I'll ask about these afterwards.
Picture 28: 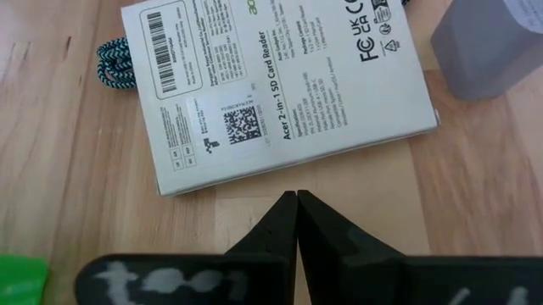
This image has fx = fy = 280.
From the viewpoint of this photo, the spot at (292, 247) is 7 cm away.
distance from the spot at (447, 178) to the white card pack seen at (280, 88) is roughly 8 cm
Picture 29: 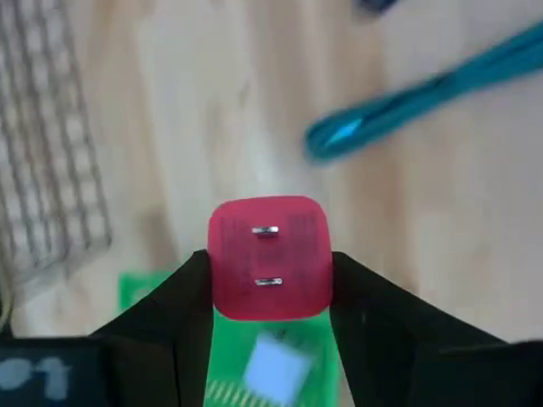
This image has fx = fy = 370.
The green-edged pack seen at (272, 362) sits 24 cm from the camera.
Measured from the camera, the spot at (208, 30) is 26 cm away.
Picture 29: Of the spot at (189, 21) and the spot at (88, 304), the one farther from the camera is the spot at (88, 304).
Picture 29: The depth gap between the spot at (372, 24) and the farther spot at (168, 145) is 5 cm.
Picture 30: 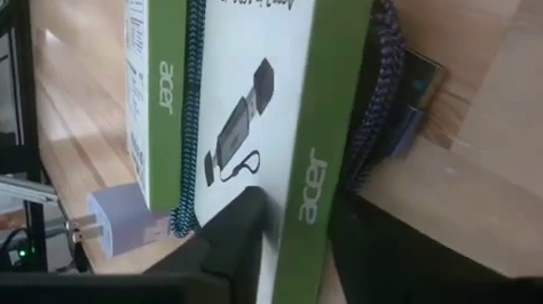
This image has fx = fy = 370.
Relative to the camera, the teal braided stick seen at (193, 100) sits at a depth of 17 cm.
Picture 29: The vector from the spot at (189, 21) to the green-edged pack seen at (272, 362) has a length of 25 cm.
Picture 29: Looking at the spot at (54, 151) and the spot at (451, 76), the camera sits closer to the spot at (451, 76).
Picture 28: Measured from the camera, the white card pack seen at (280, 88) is 11 cm away.
